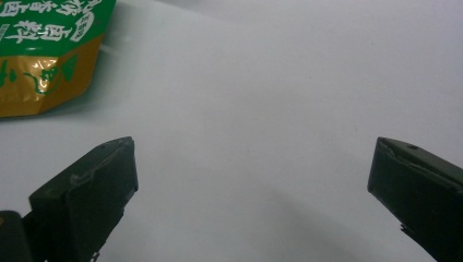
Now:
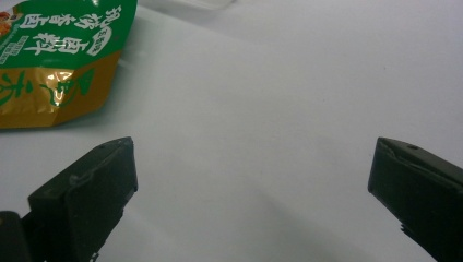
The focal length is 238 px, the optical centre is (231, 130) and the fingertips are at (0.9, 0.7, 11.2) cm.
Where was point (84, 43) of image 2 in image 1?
[67, 30]
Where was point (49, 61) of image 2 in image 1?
[32, 49]
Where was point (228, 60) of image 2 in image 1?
[216, 43]
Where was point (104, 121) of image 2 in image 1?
[90, 108]
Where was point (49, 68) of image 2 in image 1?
[32, 56]
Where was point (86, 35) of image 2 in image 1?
[69, 21]
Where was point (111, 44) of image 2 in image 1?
[94, 29]
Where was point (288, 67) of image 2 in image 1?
[278, 48]
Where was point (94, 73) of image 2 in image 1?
[77, 60]
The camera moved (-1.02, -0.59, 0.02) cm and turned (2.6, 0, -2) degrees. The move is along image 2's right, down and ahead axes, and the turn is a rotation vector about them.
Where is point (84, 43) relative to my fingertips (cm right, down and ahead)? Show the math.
Same point in image 1: (67, 30)
Lens distortion: small
With the camera's turn undone = (67, 30) rotated by (-2.6, 0, 2) degrees = (73, 37)
Disparity in x = 73 - 84 = -11 px
Pixels from centre = 73 - 231 = -158 px
Depth = (focal length * move right - pixels from centre * move ahead) / disparity = (238 * (-1.02) - (-158) * 0.02) / (-11) = (-242.76 - (-3.16)) / (-11) = -239.6 / (-11) = 21.8 cm
Right of the camera ≈ -13.6 cm
Down from the camera ≈ -8.1 cm
Offset = (right, down, depth) - fingertips = (-13.6, -8.1, 21.8) - (0.9, 0.7, 11.2) = (-14.5, -8.8, 10.6) cm
Between the fingers? no
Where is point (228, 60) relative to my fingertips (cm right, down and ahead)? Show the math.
Same point in image 1: (216, 43)
Lens distortion: small
With the camera's turn undone = (216, 43) rotated by (-2.6, 0, 2) degrees = (219, 55)
Disparity in x = 219 - 228 = -9 px, too small to triangulate
Estimated depth ≈ 22.1 cm
Right of the camera = (x - centre x) * depth / focal length = (228 - 231) * 22.1 / 238 = -0.3 cm
Down from the camera = (y - centre y) * depth / focal length = (60 - 130) * 22.1 / 238 = -6.5 cm
Offset = (right, down, depth) - fingertips = (-0.3, -6.5, 22.1) - (0.9, 0.7, 11.2) = (-1.2, -7.2, 10.9) cm
Between the fingers? no
